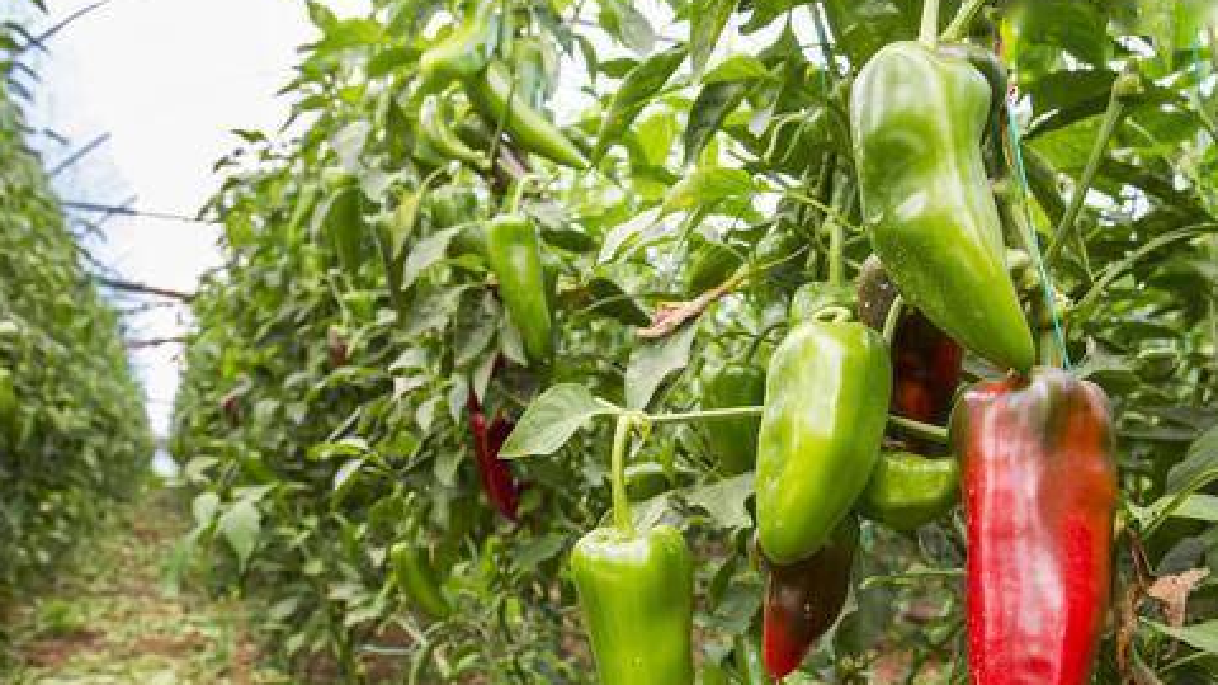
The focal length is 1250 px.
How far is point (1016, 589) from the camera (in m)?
0.383
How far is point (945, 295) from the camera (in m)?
0.368
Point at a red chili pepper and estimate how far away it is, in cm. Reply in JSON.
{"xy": [1031, 572], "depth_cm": 38.2}
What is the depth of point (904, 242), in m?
0.372
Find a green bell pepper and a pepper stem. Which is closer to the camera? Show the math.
Green bell pepper: at (937, 196), depth ~ 36.8 cm
Pepper stem: at (622, 473), depth ~ 49.5 cm
Comparison: 36.8 < 49.5
Closer to the camera: green bell pepper
